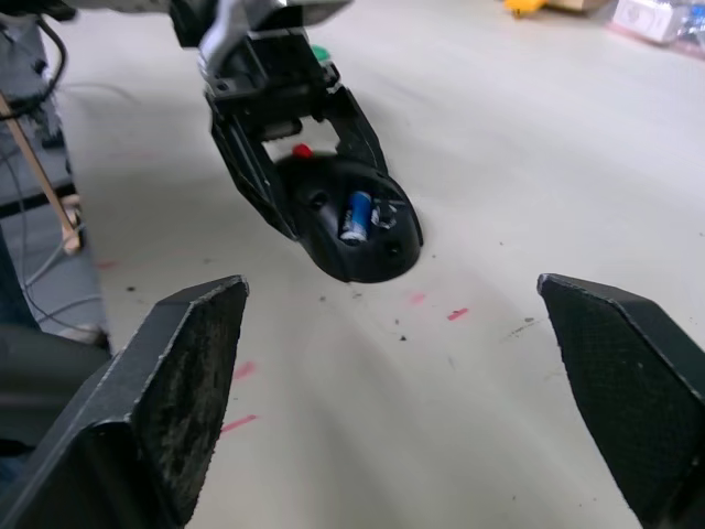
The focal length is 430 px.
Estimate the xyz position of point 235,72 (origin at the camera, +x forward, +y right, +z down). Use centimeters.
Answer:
(22.6, -6.0, -10.0)

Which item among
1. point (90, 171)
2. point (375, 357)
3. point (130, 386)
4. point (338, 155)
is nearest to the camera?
point (130, 386)

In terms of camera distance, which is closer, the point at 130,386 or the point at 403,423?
the point at 130,386

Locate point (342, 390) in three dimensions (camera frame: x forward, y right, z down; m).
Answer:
(0.166, -0.003, 0.049)

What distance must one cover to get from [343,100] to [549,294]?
0.638 feet

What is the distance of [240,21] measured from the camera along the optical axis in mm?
214

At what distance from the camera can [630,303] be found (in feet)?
0.245

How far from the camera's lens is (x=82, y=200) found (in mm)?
266

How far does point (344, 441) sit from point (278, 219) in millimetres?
119

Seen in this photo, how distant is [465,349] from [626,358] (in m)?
0.111

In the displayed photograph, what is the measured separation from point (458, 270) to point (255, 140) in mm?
123

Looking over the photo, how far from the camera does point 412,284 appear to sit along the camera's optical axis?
0.211 meters

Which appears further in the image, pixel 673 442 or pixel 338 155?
pixel 338 155

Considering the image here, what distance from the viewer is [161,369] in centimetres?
6.2

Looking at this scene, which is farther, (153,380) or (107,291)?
(107,291)

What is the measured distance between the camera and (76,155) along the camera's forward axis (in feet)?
1.010

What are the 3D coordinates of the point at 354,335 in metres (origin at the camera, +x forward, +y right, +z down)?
(0.187, 0.002, 0.032)

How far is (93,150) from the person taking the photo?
12.34 inches

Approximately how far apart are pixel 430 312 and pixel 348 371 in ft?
0.159

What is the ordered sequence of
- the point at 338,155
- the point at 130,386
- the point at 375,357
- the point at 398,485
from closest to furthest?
the point at 130,386 → the point at 398,485 → the point at 375,357 → the point at 338,155

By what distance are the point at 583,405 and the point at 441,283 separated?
0.128 m

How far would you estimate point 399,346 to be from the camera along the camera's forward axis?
7.18 inches

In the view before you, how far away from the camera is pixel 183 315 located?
0.233 feet
